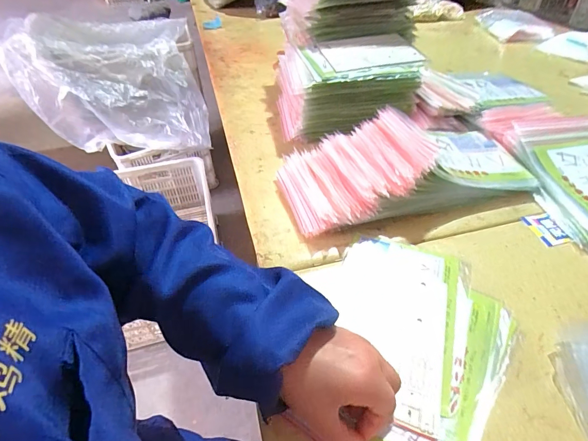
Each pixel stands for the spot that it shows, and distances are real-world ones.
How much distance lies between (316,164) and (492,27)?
97.6 cm

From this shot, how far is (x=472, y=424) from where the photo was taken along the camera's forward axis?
319 mm

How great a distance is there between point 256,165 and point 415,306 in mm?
369

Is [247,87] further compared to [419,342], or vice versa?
[247,87]

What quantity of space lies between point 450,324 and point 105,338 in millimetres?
346

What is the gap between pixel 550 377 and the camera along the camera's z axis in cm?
35.2

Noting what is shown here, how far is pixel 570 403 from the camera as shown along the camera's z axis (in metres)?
0.333

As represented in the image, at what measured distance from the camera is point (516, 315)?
40.3cm

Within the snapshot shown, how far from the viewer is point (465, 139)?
2.042ft

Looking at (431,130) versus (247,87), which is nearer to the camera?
(431,130)

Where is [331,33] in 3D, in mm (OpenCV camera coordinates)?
(77, -380, 704)

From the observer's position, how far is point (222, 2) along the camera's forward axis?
1.335 metres

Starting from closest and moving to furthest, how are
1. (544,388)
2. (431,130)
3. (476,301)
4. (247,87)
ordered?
1. (544,388)
2. (476,301)
3. (431,130)
4. (247,87)

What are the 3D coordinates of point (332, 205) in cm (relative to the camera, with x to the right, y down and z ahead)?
(5.5, -2.1, 48.9)

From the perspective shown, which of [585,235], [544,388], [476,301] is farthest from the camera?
[585,235]

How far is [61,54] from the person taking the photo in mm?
1248

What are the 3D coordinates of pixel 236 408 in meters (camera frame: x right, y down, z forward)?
(-0.164, 0.536, 0.985)

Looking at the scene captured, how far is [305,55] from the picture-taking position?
0.668 m

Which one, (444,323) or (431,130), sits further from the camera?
(431,130)

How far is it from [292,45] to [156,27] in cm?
111.6

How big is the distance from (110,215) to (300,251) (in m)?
0.257

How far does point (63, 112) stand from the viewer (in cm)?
132.0

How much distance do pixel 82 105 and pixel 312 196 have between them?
1193 mm
